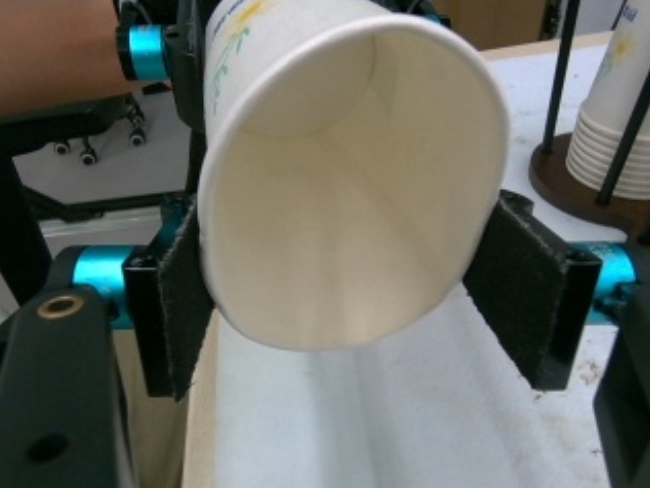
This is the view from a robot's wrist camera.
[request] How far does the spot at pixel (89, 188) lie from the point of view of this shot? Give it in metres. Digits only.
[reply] 1.647
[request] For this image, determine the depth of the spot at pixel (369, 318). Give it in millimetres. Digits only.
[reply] 110
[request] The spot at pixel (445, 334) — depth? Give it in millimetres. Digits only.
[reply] 229
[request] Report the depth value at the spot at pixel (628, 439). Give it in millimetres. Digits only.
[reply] 69
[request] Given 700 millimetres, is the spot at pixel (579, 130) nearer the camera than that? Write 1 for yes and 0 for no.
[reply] 1
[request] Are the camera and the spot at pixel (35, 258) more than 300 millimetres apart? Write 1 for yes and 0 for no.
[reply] 1
